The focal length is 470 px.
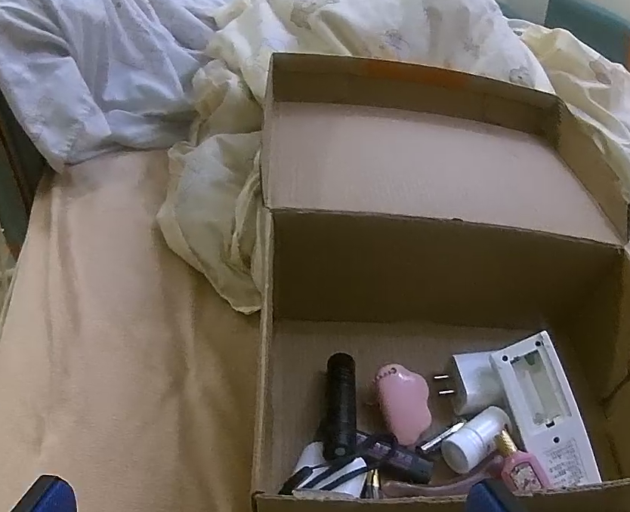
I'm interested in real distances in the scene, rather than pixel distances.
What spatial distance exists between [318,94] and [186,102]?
9.09 inches

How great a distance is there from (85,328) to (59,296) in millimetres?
49

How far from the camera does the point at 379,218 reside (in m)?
0.301

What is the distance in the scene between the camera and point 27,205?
48.4cm

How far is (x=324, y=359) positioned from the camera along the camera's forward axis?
13.24 inches

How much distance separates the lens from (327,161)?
0.343 meters

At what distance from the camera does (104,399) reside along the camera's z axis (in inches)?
11.46

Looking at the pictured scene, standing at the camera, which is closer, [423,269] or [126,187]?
[423,269]

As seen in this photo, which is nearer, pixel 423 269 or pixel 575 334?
pixel 423 269

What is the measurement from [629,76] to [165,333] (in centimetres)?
77.4

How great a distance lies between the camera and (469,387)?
0.298 m

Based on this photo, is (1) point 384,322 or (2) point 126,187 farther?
(2) point 126,187

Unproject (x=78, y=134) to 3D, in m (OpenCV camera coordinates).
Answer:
(-0.250, -0.142, 0.449)

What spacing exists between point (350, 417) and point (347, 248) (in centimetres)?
11.2

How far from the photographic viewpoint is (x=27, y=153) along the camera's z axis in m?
0.454

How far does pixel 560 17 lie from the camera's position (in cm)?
131.0

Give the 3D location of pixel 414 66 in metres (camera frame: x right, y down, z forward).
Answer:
(0.095, -0.182, 0.410)

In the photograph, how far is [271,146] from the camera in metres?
0.356

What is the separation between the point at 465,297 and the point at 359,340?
0.091 metres

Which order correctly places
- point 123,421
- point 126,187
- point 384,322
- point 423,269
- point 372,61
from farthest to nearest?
point 126,187 > point 372,61 > point 384,322 > point 423,269 > point 123,421

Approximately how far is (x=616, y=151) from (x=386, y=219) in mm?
417

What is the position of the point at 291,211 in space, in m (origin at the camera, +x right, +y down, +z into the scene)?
(-0.015, -0.029, 0.296)

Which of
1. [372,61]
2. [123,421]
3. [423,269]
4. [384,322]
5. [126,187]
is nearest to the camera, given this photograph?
[123,421]
